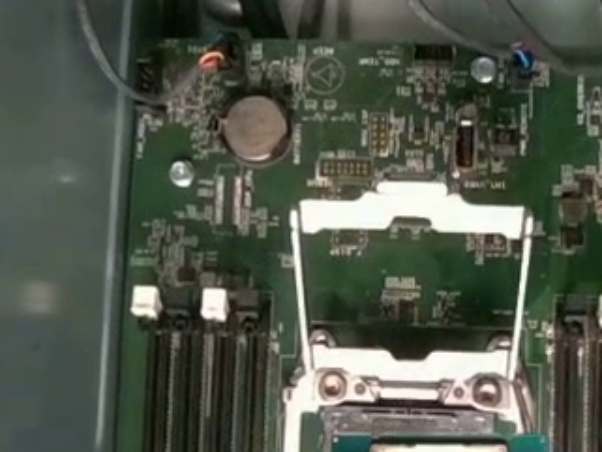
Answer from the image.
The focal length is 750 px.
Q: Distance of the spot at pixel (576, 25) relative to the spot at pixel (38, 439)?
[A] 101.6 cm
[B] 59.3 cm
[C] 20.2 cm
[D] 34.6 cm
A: [C] 20.2 cm
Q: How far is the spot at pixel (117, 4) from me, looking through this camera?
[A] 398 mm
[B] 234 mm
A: [B] 234 mm
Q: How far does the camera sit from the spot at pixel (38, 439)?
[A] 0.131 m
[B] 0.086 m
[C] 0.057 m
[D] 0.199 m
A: [D] 0.199 m
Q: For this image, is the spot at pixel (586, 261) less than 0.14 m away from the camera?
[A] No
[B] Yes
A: [A] No
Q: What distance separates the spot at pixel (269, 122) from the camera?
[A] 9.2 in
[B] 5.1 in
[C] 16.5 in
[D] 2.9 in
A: [A] 9.2 in
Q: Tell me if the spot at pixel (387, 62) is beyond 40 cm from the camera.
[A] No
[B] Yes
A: [A] No
